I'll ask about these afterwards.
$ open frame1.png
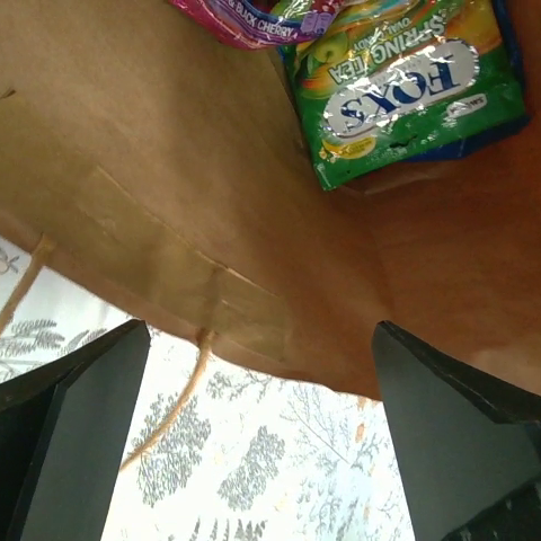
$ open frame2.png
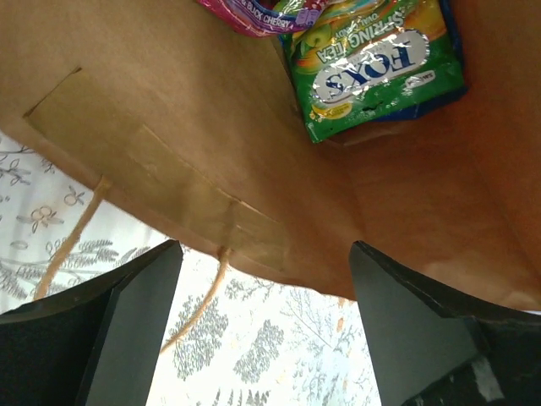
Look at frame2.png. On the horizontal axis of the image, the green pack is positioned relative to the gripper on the right.
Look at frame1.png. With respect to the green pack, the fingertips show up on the left side of the frame.
